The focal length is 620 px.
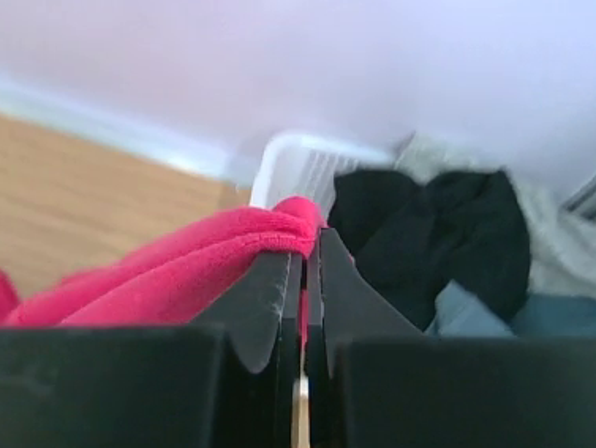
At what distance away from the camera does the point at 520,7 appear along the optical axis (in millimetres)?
489

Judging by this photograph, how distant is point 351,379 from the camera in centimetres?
3.6

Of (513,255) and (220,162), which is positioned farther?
(220,162)

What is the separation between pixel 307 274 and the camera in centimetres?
11.3

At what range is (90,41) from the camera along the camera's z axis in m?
0.61

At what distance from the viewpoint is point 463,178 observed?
0.60m

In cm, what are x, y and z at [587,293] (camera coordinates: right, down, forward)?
(28.1, 6.7, 60.0)

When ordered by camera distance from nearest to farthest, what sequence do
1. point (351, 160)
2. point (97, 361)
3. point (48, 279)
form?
point (97, 361) → point (48, 279) → point (351, 160)

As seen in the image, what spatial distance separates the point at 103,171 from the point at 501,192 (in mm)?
420

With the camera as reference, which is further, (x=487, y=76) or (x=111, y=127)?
(x=111, y=127)

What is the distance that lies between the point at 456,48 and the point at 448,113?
86 millimetres

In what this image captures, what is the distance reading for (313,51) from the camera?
570 millimetres

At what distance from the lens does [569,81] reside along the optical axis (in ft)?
1.79

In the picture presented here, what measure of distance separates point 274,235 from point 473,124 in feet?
1.74

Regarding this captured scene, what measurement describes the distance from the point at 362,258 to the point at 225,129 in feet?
0.78

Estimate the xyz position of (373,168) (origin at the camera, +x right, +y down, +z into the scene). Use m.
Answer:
(0.080, -0.059, 0.647)

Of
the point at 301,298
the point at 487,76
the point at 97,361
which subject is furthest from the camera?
the point at 487,76

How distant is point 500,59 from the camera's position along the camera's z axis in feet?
1.76

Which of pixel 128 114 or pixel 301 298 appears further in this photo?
pixel 128 114

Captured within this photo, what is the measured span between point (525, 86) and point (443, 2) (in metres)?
0.12

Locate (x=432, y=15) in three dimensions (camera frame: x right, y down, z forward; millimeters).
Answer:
(115, -178, 511)

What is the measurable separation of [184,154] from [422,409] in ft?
2.33

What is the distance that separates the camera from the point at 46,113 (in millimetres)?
696
